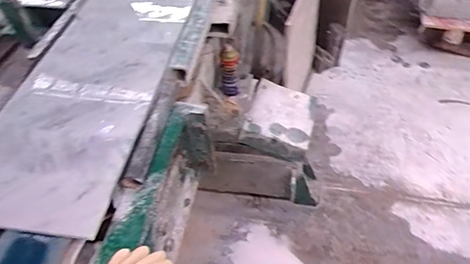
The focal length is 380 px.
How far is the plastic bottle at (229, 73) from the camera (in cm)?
125.7
